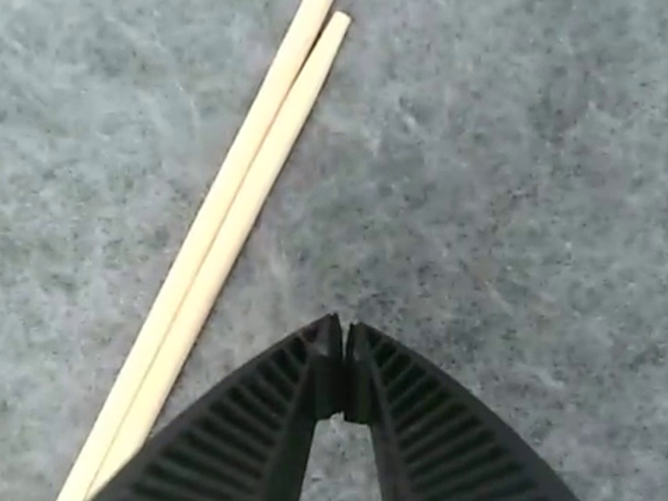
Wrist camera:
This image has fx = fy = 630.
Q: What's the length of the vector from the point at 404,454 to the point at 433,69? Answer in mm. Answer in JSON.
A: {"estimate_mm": 80}
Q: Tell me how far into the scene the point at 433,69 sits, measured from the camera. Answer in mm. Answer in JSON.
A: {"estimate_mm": 133}
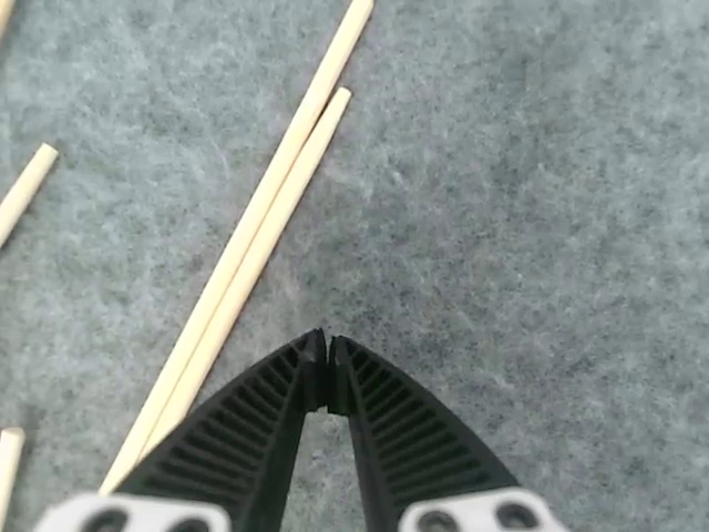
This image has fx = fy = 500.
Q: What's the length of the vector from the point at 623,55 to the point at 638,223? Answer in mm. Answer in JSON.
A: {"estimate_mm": 44}
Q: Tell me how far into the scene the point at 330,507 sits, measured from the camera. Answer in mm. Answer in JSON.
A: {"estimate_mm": 135}
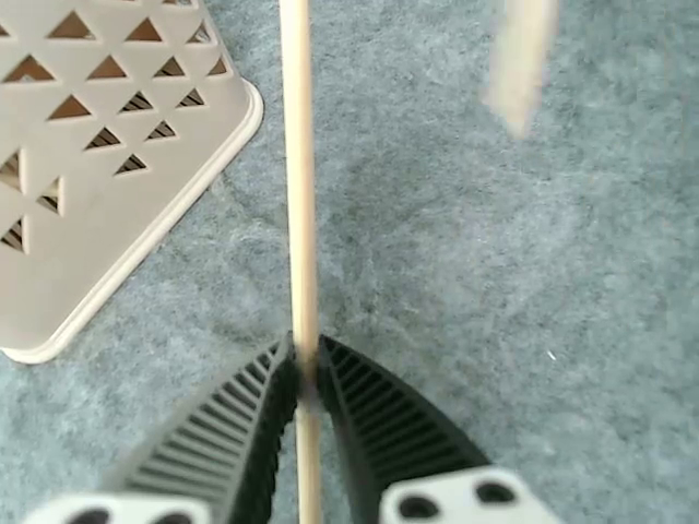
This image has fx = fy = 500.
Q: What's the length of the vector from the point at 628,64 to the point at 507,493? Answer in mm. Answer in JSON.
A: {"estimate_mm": 152}
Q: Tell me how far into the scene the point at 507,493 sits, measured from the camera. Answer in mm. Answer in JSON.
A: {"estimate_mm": 75}
